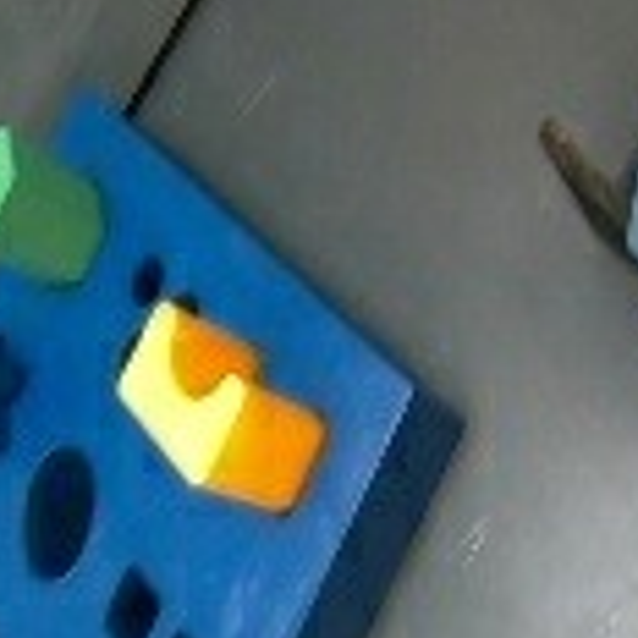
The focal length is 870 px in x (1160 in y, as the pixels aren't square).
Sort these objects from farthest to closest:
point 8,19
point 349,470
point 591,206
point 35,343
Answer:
1. point 8,19
2. point 35,343
3. point 349,470
4. point 591,206

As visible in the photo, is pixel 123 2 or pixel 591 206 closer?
pixel 591 206

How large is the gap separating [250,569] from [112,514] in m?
0.073

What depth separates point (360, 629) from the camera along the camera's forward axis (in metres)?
0.349

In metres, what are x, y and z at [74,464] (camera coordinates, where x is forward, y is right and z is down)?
(0.409, -0.109, 0.049)

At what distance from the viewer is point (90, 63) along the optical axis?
0.481 metres

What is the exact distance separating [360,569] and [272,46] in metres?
0.218

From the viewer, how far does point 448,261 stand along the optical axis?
0.370 m

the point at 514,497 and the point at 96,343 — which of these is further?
the point at 96,343

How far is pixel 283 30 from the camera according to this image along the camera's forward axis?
1.473 feet

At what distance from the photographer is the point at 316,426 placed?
32.3 centimetres

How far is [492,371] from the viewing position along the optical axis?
1.144 feet

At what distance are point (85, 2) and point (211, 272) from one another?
0.563ft

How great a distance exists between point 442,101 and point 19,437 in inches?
8.81

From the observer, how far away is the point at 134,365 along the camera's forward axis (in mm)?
313

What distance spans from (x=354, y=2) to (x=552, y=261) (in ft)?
0.499

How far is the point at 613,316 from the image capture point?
326 millimetres

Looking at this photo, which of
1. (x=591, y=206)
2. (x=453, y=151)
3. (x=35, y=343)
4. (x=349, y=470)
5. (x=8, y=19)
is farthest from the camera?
(x=8, y=19)

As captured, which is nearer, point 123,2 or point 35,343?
point 35,343

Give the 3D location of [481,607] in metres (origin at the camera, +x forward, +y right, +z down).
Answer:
(0.332, 0.063, 0.084)

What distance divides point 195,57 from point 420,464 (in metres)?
0.233

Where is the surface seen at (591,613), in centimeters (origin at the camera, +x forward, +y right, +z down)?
(30.9, 10.0, 8.1)

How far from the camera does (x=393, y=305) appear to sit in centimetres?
38.0
